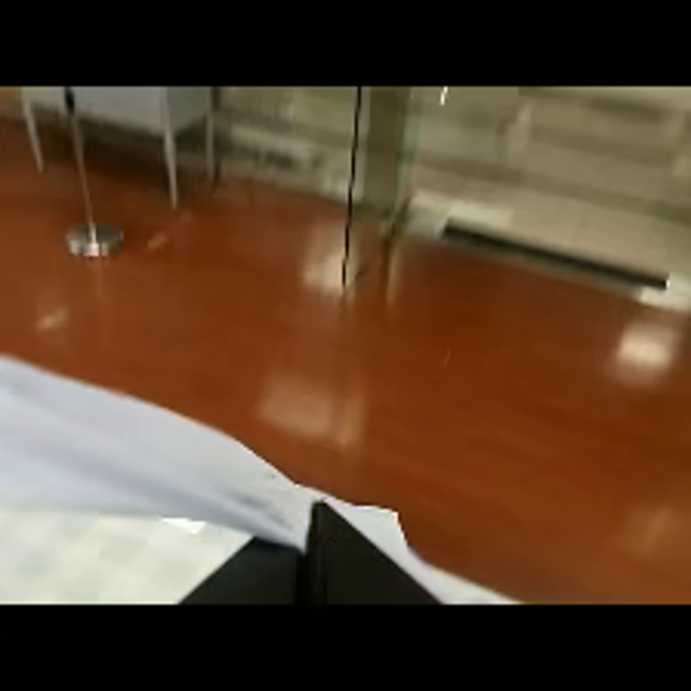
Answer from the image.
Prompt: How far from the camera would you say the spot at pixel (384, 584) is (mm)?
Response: 140 millimeters

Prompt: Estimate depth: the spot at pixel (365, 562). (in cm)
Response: 15.2 centimeters

